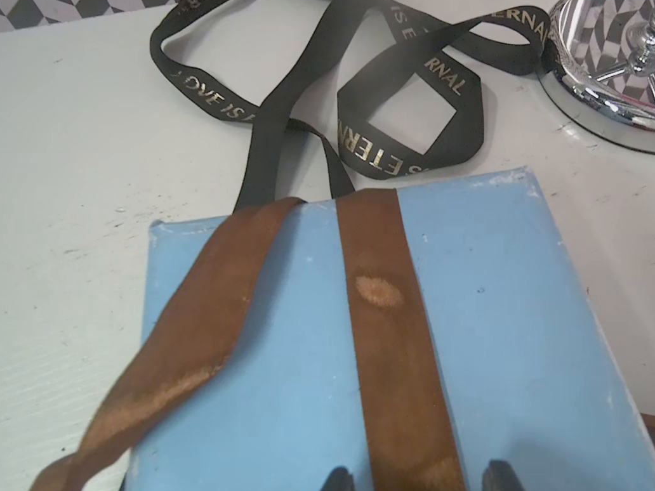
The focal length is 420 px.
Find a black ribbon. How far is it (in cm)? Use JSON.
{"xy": [369, 151], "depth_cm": 25.4}
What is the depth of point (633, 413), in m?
0.103
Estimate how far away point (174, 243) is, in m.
0.138
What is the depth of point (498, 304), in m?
0.124
